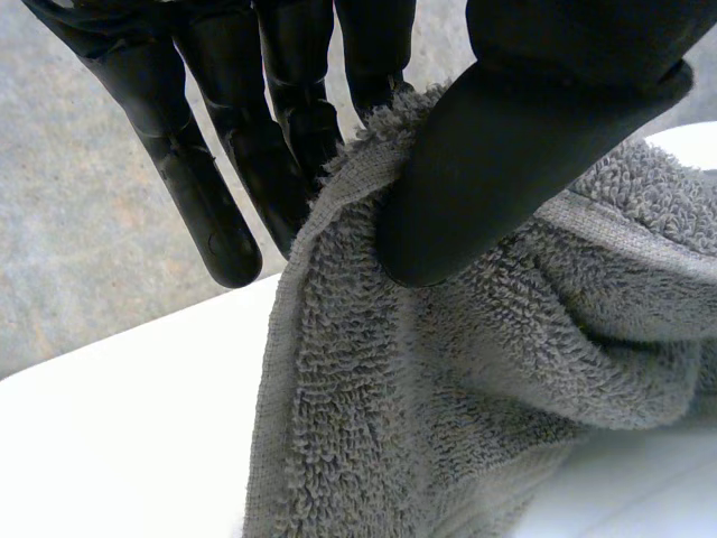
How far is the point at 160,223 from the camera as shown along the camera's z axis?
1.959 feet

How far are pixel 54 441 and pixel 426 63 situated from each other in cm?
64.7

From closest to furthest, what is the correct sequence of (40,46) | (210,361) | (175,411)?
(175,411), (210,361), (40,46)

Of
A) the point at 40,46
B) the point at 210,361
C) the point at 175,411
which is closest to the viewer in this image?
the point at 175,411

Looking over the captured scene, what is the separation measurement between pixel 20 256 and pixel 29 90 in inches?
8.03

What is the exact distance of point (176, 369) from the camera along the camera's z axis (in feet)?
1.408

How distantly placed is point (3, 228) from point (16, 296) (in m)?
0.089

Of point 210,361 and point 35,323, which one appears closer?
point 210,361

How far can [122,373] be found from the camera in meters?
0.459

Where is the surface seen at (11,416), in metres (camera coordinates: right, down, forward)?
(-0.353, 0.146, 0.442)

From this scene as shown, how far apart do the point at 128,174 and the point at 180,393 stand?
0.341 meters

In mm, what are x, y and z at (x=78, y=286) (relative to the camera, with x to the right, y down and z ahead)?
(-376, 18, 585)

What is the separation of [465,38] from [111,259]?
0.606 m

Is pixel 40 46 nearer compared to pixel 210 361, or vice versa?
pixel 210 361

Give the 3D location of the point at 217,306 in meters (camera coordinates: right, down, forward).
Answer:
(-0.189, 0.045, 0.585)

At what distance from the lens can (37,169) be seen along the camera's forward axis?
54.1 cm

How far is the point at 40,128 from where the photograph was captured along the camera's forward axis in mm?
532

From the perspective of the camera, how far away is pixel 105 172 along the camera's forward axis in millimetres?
564

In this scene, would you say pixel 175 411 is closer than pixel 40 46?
Yes

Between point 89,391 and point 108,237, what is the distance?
22.8cm

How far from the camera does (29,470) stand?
331 mm

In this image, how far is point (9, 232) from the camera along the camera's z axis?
54.7 centimetres

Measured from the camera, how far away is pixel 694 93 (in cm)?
82.3
